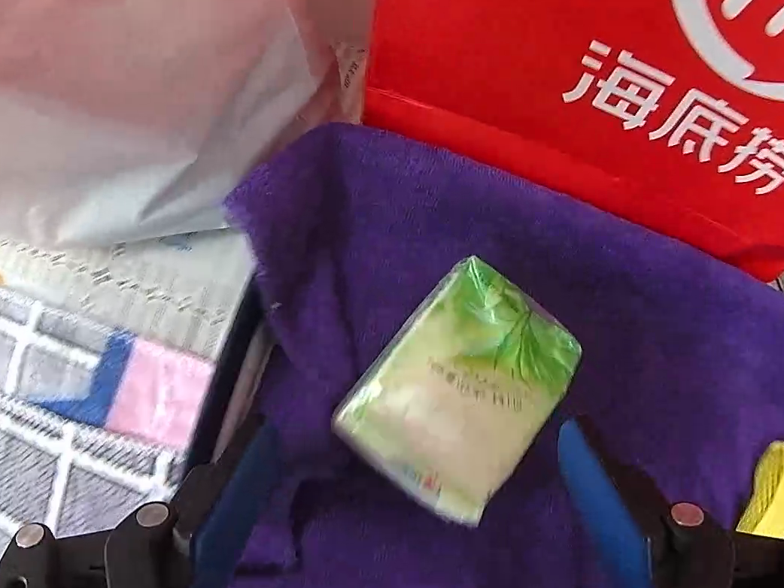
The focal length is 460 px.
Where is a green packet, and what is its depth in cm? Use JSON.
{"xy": [454, 401], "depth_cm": 13.8}
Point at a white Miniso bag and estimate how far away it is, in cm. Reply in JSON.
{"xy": [69, 38], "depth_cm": 7.1}
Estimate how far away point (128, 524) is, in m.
0.063
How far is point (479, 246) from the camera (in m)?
0.177
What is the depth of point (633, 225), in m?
0.174
